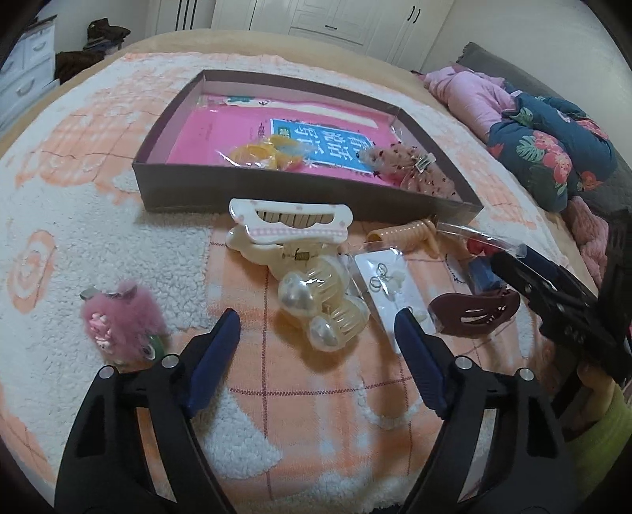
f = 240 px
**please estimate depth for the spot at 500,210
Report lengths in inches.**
12.2 inches, roughly.

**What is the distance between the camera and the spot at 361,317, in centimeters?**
The camera is 11.1 centimeters from the spot at 361,317.

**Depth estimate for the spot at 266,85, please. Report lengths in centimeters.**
I'd estimate 26.4 centimeters.

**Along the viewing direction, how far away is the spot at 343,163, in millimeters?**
225 millimeters or so.

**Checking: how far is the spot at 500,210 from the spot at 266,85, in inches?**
That's roughly 15.8 inches.

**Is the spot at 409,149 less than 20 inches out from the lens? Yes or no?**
yes

